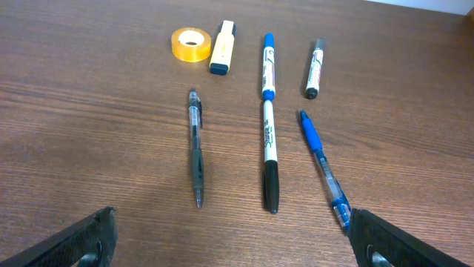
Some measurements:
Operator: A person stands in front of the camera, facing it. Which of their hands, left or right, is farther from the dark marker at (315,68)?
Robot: right
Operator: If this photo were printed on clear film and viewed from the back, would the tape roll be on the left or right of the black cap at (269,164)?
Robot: right
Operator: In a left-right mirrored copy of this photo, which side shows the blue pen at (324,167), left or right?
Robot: left
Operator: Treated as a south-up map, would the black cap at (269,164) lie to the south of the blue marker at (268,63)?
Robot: no
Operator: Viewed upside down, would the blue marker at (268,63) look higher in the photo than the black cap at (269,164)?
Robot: no
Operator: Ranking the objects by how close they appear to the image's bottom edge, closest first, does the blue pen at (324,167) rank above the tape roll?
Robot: yes
